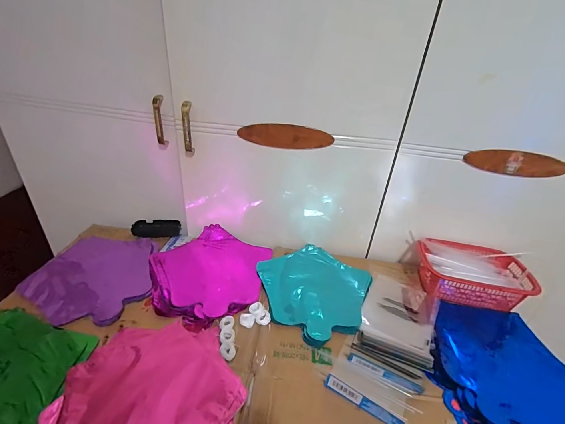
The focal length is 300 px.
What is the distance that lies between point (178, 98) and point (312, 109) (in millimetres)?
301

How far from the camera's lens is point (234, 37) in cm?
61.1

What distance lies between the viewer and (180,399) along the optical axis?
421 millimetres

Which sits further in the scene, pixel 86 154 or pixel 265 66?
pixel 86 154

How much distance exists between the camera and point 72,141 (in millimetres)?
970

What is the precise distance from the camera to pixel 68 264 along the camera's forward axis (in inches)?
24.86

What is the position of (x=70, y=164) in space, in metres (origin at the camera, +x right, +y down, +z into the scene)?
(-0.684, -0.154, 0.981)

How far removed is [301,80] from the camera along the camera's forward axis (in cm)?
69.0

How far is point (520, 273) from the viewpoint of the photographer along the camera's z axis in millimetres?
647

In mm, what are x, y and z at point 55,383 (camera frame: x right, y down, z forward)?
(-320, 241, 428)

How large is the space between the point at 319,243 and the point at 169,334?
15.57 inches

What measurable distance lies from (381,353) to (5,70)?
41.17 inches

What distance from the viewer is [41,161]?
2.948ft

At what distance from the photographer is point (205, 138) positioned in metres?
0.640

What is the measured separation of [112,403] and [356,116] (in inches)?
27.86

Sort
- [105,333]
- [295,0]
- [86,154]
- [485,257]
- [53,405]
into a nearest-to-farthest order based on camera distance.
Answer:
1. [53,405]
2. [105,333]
3. [295,0]
4. [485,257]
5. [86,154]

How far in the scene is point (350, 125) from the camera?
0.731 meters

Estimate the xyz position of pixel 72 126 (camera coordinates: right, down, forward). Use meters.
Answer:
(-0.659, -0.270, 0.956)

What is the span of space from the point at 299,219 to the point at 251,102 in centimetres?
28.7

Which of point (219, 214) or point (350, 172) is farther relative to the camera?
point (219, 214)

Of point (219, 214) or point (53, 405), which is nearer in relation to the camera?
point (53, 405)

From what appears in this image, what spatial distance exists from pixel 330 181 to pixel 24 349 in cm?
61.8

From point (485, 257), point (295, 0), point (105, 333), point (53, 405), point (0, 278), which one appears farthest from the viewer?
point (0, 278)
